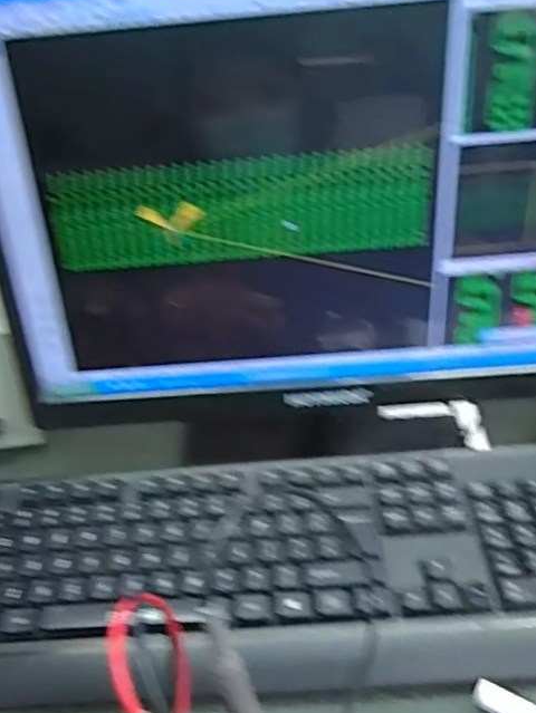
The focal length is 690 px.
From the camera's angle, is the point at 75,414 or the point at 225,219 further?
the point at 75,414

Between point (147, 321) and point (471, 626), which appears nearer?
point (471, 626)

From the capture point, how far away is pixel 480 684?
374mm

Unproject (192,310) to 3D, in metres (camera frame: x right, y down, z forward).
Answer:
(-0.077, -0.045, 0.701)

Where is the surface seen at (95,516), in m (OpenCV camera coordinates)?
(-0.117, 0.109, 0.455)

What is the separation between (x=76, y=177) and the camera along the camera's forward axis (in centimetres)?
42.8

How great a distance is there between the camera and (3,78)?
1.328 ft

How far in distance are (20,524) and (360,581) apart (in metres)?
0.228

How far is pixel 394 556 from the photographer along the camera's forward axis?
0.429m

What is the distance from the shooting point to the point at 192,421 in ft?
1.871

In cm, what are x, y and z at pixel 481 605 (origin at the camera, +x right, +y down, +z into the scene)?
(12.8, 15.0, 40.5)

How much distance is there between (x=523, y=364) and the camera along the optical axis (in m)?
0.494

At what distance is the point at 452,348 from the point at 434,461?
8.0 cm

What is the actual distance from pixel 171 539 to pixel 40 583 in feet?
0.282

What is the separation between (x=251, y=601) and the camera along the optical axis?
15.88 inches

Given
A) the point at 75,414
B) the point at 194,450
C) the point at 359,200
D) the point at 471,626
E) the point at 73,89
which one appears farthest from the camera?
the point at 73,89

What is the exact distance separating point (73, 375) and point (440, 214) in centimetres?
27.0

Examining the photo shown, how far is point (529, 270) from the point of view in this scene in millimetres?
467

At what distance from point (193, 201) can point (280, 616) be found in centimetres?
26.1

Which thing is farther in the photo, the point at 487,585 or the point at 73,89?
the point at 73,89

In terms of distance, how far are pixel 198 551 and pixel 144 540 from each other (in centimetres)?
3.8

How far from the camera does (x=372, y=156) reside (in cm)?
43.0

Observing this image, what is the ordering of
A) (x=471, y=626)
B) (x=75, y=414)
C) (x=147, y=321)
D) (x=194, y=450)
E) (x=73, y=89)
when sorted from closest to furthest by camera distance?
(x=471, y=626) → (x=75, y=414) → (x=194, y=450) → (x=147, y=321) → (x=73, y=89)
